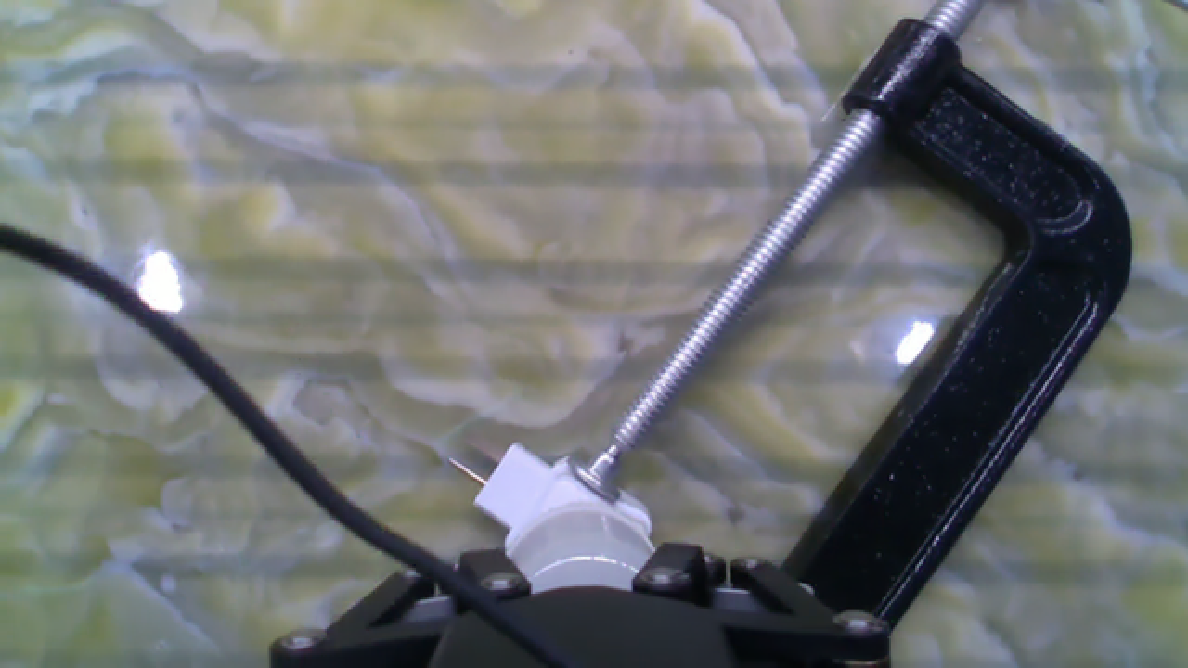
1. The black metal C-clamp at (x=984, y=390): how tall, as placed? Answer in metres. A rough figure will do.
0.03 m
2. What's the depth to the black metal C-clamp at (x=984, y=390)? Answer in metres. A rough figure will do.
0.33 m
